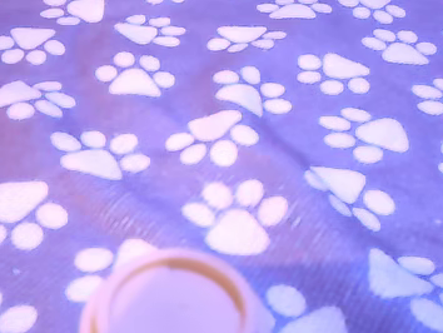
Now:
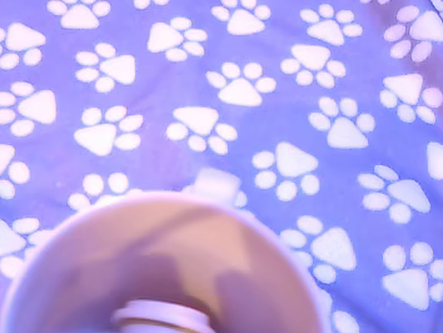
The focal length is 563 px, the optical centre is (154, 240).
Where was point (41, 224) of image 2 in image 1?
[439, 265]
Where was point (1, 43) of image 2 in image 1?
[318, 70]
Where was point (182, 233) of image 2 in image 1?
out of view
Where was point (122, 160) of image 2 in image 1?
out of view
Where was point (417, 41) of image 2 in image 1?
out of view
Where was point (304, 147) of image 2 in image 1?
out of view
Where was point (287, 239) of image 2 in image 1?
out of view
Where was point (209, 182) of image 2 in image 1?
out of view
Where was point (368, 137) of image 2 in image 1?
out of view
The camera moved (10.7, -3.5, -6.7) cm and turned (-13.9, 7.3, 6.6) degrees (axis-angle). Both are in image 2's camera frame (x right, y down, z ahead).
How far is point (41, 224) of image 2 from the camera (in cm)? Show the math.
In image 1: (439, 265)
Lens distortion: small
With the camera's turn undone = (439, 265) rotated by (13.9, -7.3, -6.6) degrees = (353, 101)
Shift in x = 353 − 41 = 312 px
Pixels from centre = 353 − 154 = 199 px
Depth = (focal length × move right − pixels from centre × move ahead) ÷ shift = (563 × 10.7 − 199 × (-6.7)) ÷ 312 = (6024.1 − (-1333.3)) ÷ 312 = 7357.4 ÷ 312 = 23.6 cm
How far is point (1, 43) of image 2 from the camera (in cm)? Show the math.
In image 1: (318, 70)
Lens distortion: small
With the camera's turn undone = (318, 70) rotated by (13.9, -7.3, -6.6) degrees = (226, -103)
Shift in x = 226 − 1 = 225 px
Pixels from centre = 226 − 154 = 72 px
Depth = (focal length × move right − pixels from centre × move ahead) ÷ shift = (563 × 10.7 − 72 × (-6.7)) ÷ 225 = (6024.1 − (-482.4)) ÷ 225 = 6506.5 ÷ 225 = 28.9 cm
